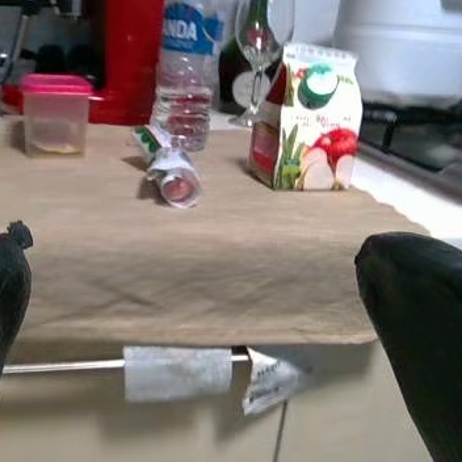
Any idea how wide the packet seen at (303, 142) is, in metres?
~0.08 metres

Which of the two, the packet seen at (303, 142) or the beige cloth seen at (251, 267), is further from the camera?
the packet

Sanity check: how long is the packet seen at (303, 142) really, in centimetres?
~12 centimetres

